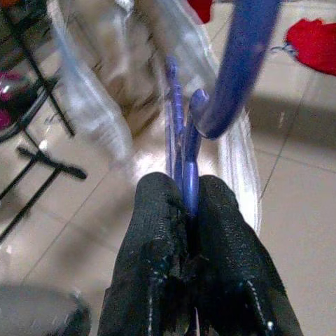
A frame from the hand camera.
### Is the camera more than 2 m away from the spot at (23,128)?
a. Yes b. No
b.

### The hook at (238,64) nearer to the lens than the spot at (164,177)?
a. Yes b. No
a.

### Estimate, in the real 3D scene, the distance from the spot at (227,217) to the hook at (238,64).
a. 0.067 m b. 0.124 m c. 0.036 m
c.

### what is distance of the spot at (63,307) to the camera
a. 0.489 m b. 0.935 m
a.

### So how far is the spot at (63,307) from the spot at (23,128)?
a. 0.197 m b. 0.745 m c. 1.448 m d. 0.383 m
b.

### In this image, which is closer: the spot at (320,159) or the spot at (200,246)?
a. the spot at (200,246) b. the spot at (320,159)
a.

